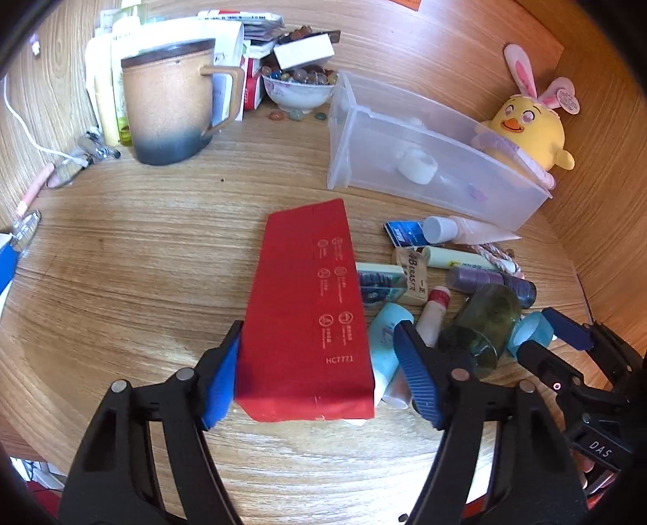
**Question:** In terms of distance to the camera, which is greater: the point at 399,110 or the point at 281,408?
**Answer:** the point at 399,110

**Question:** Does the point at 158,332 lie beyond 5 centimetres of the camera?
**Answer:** yep

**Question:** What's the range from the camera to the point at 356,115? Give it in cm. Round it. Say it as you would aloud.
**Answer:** fifteen centimetres

